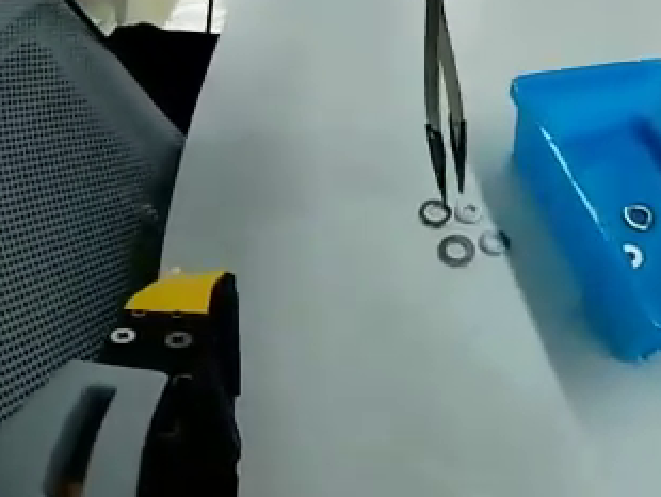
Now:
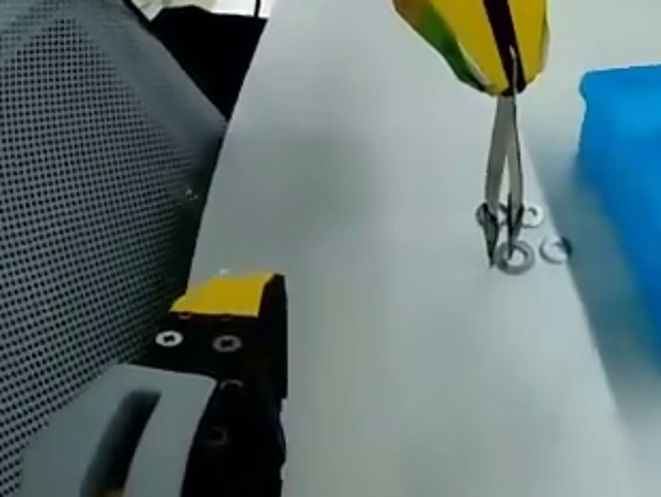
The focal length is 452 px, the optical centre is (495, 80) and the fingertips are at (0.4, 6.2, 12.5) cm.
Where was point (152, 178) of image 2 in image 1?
[116, 192]
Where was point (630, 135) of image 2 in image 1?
[561, 133]
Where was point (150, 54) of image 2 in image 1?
[109, 71]
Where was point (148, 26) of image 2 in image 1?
[105, 43]
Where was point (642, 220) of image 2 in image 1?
[576, 213]
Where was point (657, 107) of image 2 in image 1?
[587, 106]
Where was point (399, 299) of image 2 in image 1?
[347, 292]
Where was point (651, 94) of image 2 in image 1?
[581, 95]
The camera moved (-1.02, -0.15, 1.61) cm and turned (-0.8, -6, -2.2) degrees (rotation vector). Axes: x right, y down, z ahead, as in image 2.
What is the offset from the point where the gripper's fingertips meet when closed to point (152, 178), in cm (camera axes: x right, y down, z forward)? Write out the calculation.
In image 1: (116, 192)
Lens distortion: too large to triangulate
Depth ≈ 20.1 cm
Right of the camera ≈ -19.8 cm
Down from the camera ≈ 5.6 cm
Offset = (right, down, depth) − fingertips = (-19.8, 5.6, 20.1) − (0.4, 6.2, 12.5) = (-20.2, -0.6, 7.6) cm
Is that point where the fingertips would close? no
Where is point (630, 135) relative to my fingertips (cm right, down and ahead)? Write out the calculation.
In image 1: (561, 133)
Lens distortion: too large to triangulate
Depth ≈ 27.0 cm
Right of the camera ≈ 8.3 cm
Down from the camera ≈ 3.4 cm
Offset = (right, down, depth) − fingertips = (8.3, 3.4, 27.0) − (0.4, 6.2, 12.5) = (7.9, -2.8, 14.5) cm
Is that point where the fingertips would close? no
